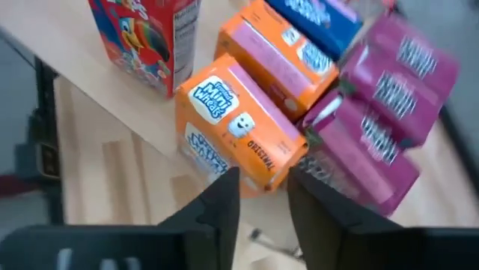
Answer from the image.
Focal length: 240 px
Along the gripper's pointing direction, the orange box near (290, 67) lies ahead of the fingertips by 53 mm.
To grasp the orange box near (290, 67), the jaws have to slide right.
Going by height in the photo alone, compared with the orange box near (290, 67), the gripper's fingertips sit lower.
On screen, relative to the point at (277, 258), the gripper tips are higher.
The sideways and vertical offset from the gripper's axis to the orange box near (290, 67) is 17 mm to the right and 44 mm up.
